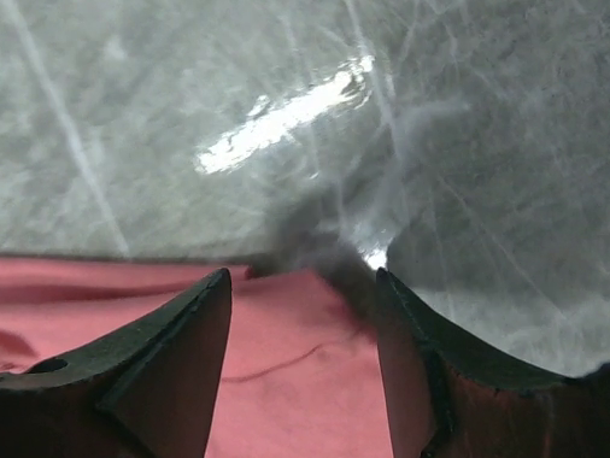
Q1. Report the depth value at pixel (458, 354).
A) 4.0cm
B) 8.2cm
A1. B

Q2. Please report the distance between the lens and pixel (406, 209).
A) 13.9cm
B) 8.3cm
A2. A

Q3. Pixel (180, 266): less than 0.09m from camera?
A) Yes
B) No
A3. B

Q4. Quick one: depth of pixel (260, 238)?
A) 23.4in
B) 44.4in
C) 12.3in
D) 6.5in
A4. D

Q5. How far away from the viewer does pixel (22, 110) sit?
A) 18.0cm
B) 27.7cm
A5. A

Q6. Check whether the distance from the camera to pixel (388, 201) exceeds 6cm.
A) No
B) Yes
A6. B

